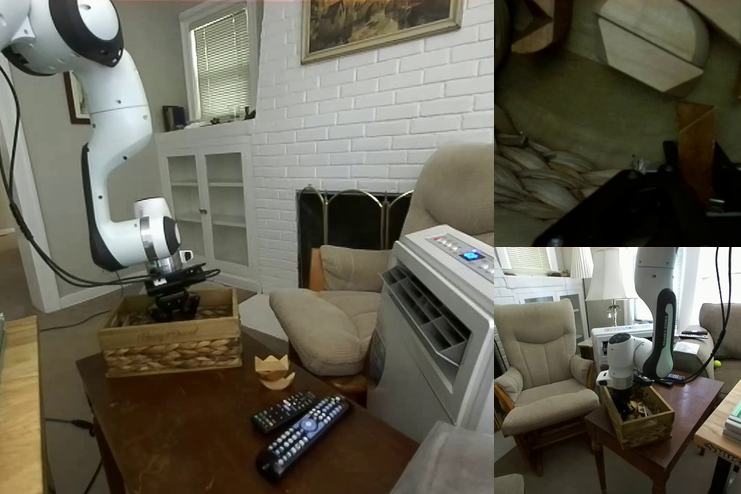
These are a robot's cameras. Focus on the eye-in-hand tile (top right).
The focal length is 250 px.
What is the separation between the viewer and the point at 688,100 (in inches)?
6.21

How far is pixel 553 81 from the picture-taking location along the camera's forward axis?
174 millimetres

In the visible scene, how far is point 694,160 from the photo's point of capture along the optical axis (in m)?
0.143

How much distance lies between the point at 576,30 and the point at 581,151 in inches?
3.21

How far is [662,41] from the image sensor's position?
12.9cm

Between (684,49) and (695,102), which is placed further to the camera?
(695,102)

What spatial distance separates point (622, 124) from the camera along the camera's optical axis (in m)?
0.173

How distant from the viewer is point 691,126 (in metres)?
0.141

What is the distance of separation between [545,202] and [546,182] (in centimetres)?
1.3

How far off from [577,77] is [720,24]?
9.3cm

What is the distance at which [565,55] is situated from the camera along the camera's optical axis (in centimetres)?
16.7

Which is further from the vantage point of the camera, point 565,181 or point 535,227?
point 565,181

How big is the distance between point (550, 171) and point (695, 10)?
0.426ft

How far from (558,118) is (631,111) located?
5.2 centimetres

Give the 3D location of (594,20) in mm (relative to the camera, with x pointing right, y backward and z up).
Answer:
(-13, -156, 62)

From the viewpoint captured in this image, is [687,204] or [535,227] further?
[535,227]

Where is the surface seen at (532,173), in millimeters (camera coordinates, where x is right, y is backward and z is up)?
(-53, -165, -32)

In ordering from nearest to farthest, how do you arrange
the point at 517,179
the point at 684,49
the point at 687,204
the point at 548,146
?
the point at 687,204 → the point at 684,49 → the point at 517,179 → the point at 548,146

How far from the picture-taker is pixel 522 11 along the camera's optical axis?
162 millimetres

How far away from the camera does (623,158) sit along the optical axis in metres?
0.180

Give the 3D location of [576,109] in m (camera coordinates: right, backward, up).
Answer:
(-0.028, -0.177, 0.010)

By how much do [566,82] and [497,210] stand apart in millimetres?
85

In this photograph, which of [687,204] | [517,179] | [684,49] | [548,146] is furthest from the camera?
[548,146]
